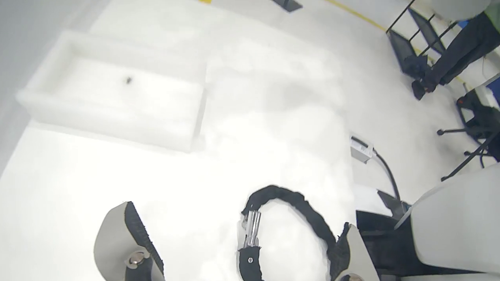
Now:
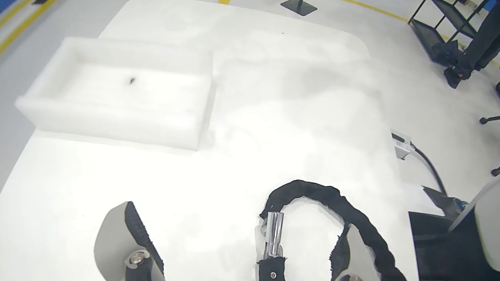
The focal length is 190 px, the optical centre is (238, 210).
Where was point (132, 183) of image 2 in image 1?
[131, 179]
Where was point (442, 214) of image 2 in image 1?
[390, 214]
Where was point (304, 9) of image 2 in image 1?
[290, 5]
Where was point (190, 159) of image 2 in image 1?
[183, 160]
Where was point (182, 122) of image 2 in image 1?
[179, 129]
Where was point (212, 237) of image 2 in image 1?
[202, 228]
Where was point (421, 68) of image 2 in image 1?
[392, 79]
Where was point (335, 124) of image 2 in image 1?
[306, 137]
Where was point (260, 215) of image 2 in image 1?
[242, 212]
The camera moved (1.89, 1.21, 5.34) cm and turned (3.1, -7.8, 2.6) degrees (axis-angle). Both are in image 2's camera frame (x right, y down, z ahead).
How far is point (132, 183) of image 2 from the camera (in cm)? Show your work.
Same point in image 1: (131, 179)
Lens distortion: small
With the camera's turn undone = (131, 179) rotated by (-3.1, 7.8, -2.6) degrees = (162, 195)
Parallax in x = 162 - 132 = 30 px
Pixels from centre = 162 - 238 = -76 px
Depth = (focal length · move right - pixels from centre · move ahead) / parallax = (190 · 1.89 - (-76) · 5.34) / 30 = (359.1 - (-405.84)) / 30 = 764.94 / 30 = 25.5 cm
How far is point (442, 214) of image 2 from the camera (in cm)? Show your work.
Same point in image 1: (390, 214)
Lens distortion: too large to triangulate
Depth by eye ≈ 61.6 cm
